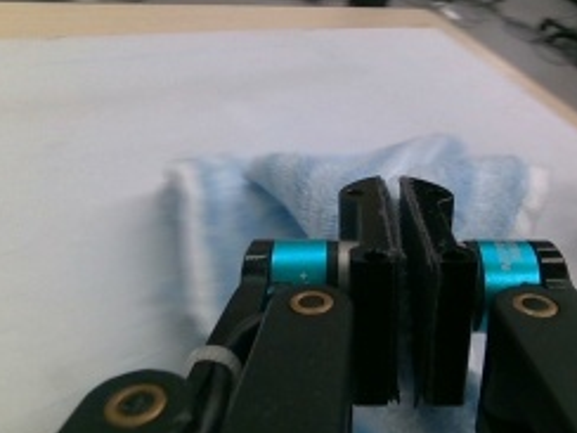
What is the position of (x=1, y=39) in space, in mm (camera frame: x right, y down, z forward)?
(-155, -97, 291)

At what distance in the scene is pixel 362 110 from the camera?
359 mm

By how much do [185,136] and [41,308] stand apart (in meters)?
0.122

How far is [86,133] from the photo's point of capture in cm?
25.7

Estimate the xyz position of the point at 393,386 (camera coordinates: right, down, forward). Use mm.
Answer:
(17, 28, 84)

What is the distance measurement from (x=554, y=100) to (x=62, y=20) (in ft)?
1.578

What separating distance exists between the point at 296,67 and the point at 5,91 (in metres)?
0.188

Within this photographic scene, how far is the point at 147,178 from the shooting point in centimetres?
24.7

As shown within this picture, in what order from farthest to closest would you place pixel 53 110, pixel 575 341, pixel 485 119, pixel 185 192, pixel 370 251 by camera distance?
pixel 485 119, pixel 53 110, pixel 185 192, pixel 370 251, pixel 575 341

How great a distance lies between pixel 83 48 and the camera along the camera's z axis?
308mm

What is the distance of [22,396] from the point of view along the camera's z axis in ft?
0.541

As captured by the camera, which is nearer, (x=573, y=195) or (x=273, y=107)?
(x=273, y=107)

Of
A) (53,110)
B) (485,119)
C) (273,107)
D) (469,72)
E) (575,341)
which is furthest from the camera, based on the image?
(469,72)

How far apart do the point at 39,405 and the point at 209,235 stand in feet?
0.274

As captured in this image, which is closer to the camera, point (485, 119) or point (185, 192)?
point (185, 192)

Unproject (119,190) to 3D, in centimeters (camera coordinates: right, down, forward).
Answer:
(-7.4, -1.2, 23.6)

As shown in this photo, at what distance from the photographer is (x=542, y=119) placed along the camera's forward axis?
17.74 inches

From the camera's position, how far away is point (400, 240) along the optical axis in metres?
0.095

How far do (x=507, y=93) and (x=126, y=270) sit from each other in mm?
399

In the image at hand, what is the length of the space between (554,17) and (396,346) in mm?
3999

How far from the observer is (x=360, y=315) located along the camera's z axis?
0.081 m

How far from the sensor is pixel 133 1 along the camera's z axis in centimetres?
177.3

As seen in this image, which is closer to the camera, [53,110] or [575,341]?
[575,341]
